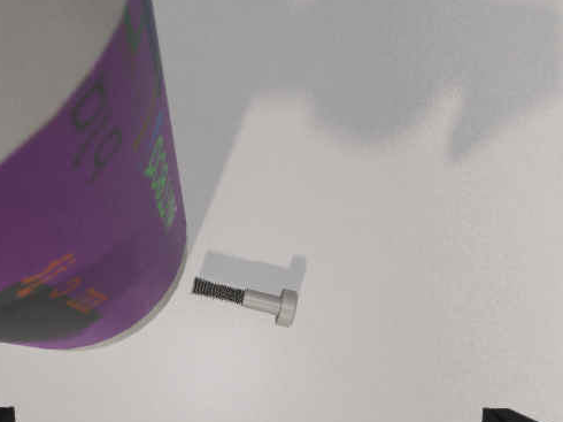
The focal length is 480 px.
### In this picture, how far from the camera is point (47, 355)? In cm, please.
roughly 14.2 cm

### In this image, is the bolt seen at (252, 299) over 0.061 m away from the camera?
yep

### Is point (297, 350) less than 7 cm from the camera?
nope

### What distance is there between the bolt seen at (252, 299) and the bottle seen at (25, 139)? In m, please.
roughly 0.114 m

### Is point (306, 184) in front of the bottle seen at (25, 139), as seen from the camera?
nope

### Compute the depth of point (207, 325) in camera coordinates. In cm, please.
roughly 15.2 cm

